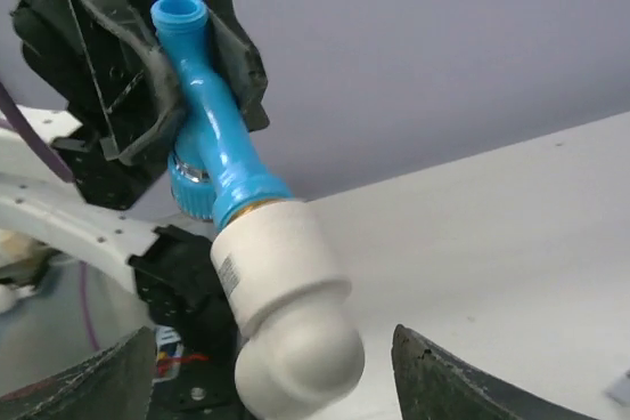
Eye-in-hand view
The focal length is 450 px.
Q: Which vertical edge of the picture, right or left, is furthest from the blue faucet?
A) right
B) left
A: A
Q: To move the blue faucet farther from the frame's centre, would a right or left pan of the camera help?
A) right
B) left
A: A
